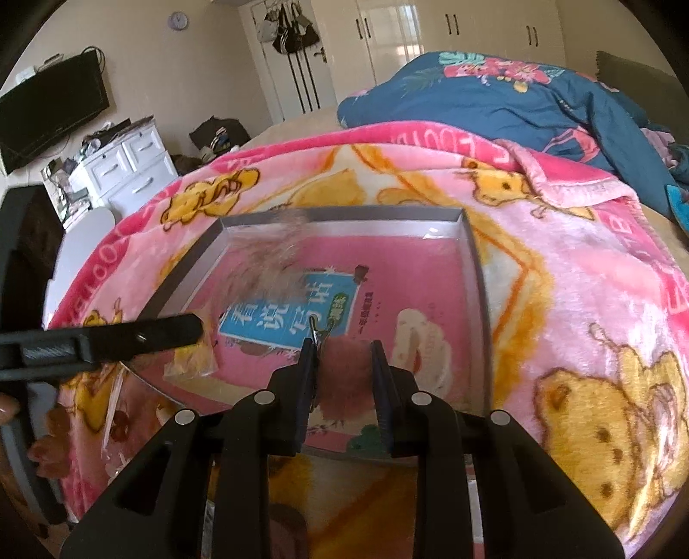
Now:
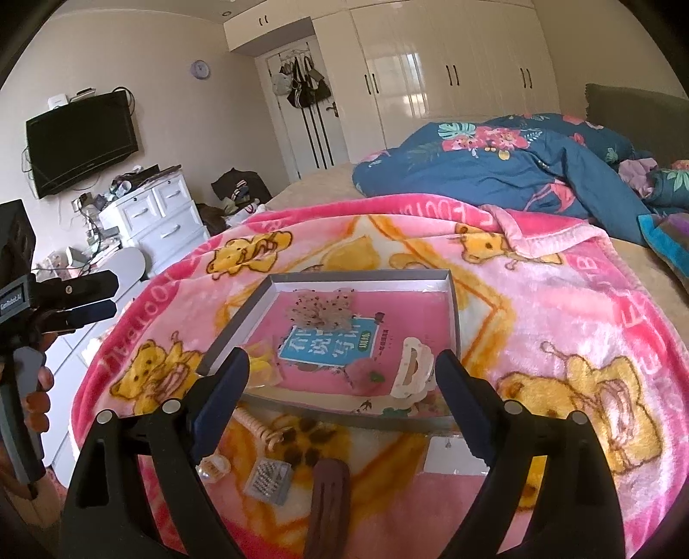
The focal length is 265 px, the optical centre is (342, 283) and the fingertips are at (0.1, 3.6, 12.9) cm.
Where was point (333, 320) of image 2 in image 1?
[295, 277]
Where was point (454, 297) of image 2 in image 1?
[472, 247]
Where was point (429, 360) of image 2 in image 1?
[438, 350]
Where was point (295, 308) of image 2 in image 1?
[248, 259]
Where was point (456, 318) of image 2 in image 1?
[479, 278]
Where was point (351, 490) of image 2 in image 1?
[309, 552]
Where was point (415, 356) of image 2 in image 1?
[417, 342]
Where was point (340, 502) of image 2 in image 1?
out of view
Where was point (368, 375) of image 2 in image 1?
[340, 366]
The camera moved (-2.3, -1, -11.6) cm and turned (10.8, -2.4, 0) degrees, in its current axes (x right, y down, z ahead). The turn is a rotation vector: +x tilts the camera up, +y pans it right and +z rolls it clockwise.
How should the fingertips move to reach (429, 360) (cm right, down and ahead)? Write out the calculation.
Match in image 1: (438, 350)
Lens distortion: small
With the camera's turn undone = (438, 350) rotated by (-10.8, 2.4, 0) degrees = (458, 408)
Shift in y = 408 - 360 = 48 px
Pixels from centre = 408 - 283 = 125 px
Depth = (focal length × move down - pixels from centre × move ahead) / shift = (265 × (-1) - 125 × (-11.6)) / 48 = (-265 - (-1450)) / 48 = 1185 / 48 = 24.7 cm
Right of the camera ≈ 8.6 cm
Down from the camera ≈ 7.8 cm
From the fingertips = (right, down, depth) - fingertips = (8.6, 7.8, 24.7) - (0.1, 3.6, 12.9) = (8.5, 4.2, 11.8) cm
Between the fingers? no
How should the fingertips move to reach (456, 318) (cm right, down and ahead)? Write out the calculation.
Match in image 1: (479, 278)
Lens distortion: small
With the camera's turn undone = (479, 278) rotated by (-10.8, 2.4, 0) degrees = (496, 329)
Shift in x = 496 - 456 = 40 px
Pixels from centre = 496 - 342 = 154 px
Depth = (focal length × move right - pixels from centre × move ahead) / shift = (265 × (-2.3) - 154 × (-11.6)) / 40 = (-609.5 - (-1786.4)) / 40 = 1176.9 / 40 = 29.4 cm
Right of the camera ≈ 13.7 cm
Down from the camera ≈ 4.2 cm
From the fingertips = (right, down, depth) - fingertips = (13.7, 4.2, 29.4) - (0.1, 3.6, 12.9) = (13.6, 0.6, 16.5) cm
Between the fingers? no
